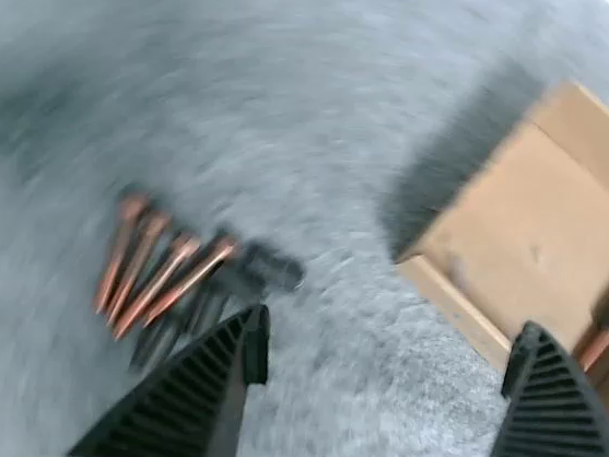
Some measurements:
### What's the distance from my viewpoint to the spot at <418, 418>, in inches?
roughly 12.0in

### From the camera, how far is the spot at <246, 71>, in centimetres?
roughly 34.1cm

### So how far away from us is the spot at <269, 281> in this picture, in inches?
roughly 12.4in

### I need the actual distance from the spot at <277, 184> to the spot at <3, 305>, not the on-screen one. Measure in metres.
roughly 0.183m

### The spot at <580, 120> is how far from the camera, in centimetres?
roughly 32.3cm

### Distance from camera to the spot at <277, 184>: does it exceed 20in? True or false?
false

